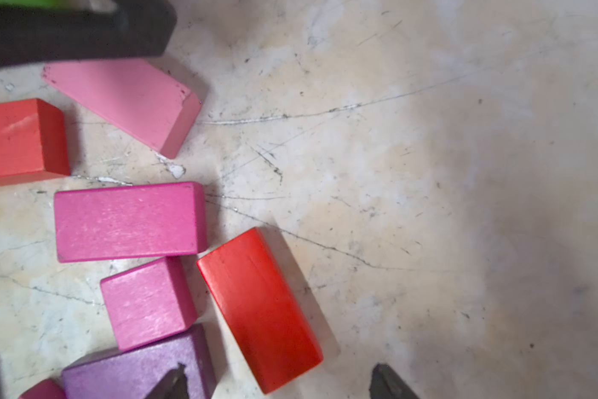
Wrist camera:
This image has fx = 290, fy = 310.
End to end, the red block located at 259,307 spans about 60 millimetres.
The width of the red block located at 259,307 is 30 millimetres.
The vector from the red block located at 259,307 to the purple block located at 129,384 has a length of 64 millimetres.
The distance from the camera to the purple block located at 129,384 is 122 millimetres.
